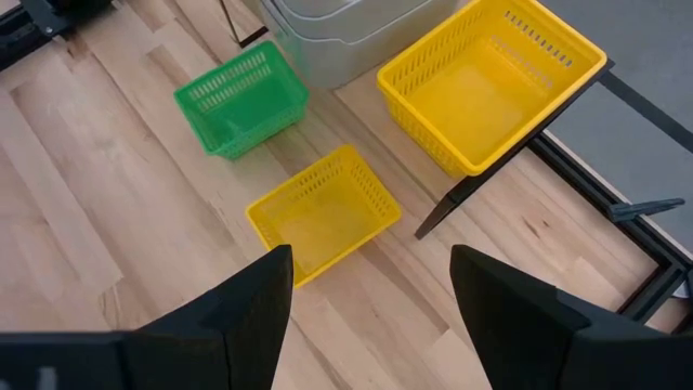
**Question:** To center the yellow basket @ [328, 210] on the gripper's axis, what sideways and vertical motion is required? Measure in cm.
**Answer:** 3.1 cm left; 12.4 cm down.

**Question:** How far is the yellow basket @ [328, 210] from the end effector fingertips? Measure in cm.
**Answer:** 36.1 cm.

